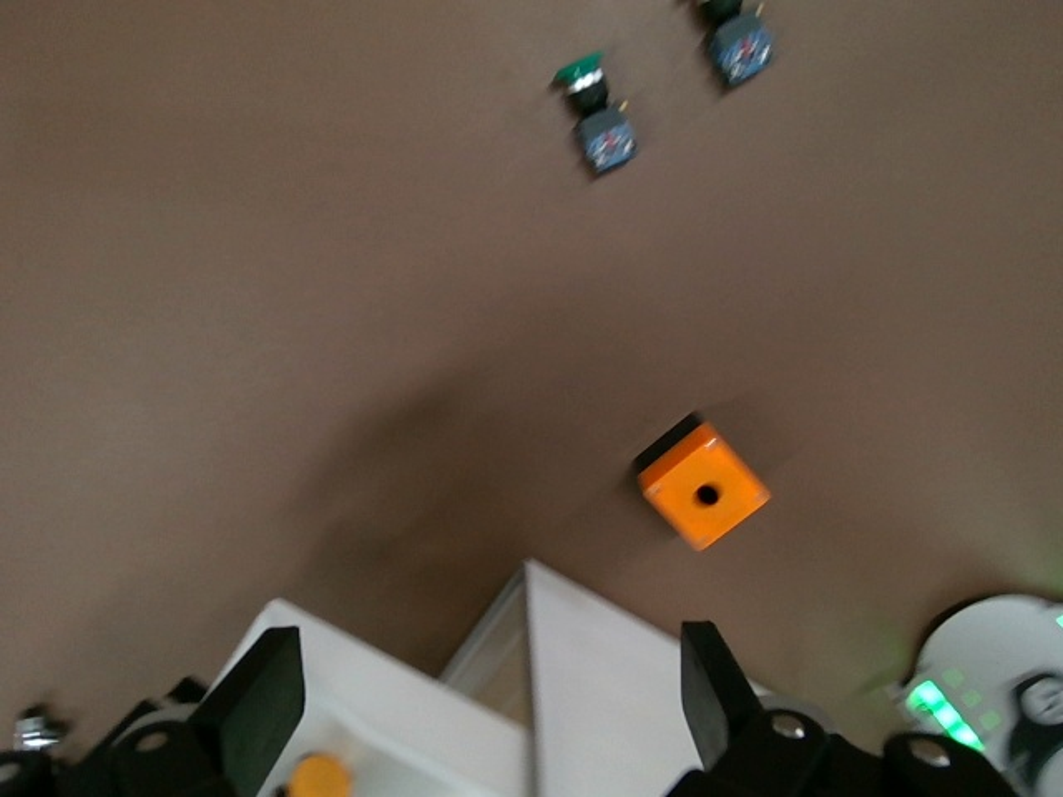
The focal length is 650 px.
Operator: Can you estimate how wide the orange cube @ 695,480 actually is? Answer in cm. Answer in JSON.
Robot: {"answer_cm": 9.9}
